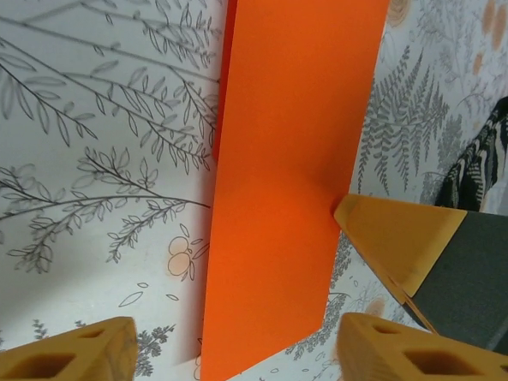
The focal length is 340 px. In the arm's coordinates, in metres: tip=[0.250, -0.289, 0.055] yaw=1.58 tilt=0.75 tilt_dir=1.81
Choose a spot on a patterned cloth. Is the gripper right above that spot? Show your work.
Patterned cloth: at (88, 171)
Going straight down, the gripper lands at: (154, 274)
Error right in the image ≈ -0.020 m
Error up in the image ≈ 0.041 m
Image right, in the arm's axes = (cos(yaw), sin(yaw)) = (cos(1.58), sin(1.58)) = (-0.009, 1.000)
Image up, in the arm's axes = (-sin(yaw), cos(yaw)) = (-1.000, -0.009)
Move = error right × image right + error up × image up = -0.020 × (-0.009, 1.000) + 0.041 × (-1.000, -0.009) = (-0.041, -0.020) m
Goal = tip + move = (0.250, -0.289) + (-0.041, -0.020) = (0.209, -0.309) m
Length of the move = √((-0.041)² + (-0.020)²) = 0.046 m
Lined up (within 0.02 m)? 0.046 ≥ 0.02, so no
